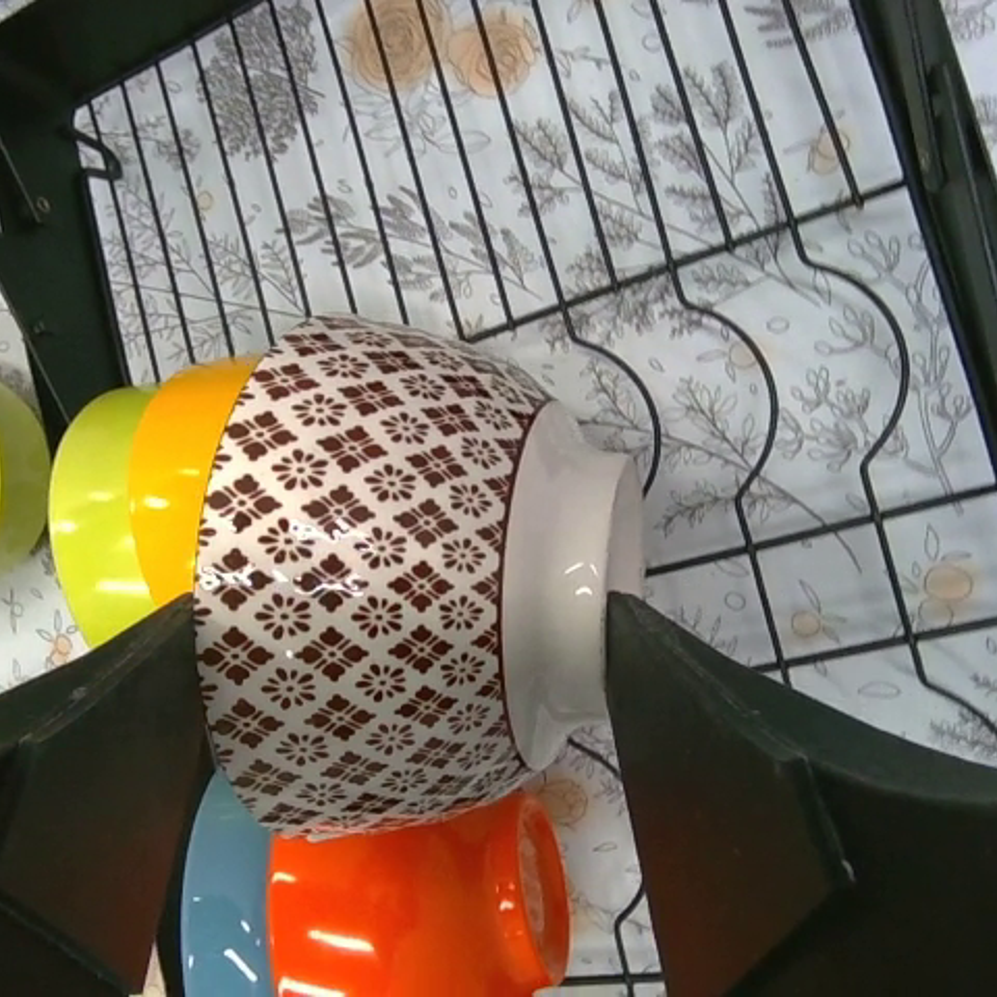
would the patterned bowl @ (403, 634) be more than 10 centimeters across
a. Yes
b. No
b. No
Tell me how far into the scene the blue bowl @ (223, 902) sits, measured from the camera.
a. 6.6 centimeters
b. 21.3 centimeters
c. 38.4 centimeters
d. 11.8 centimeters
b. 21.3 centimeters
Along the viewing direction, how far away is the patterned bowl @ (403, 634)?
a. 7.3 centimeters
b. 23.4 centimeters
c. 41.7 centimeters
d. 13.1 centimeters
d. 13.1 centimeters
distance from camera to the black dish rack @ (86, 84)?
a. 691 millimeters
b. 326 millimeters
b. 326 millimeters
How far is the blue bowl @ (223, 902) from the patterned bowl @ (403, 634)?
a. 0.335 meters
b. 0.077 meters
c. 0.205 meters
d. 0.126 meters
d. 0.126 meters
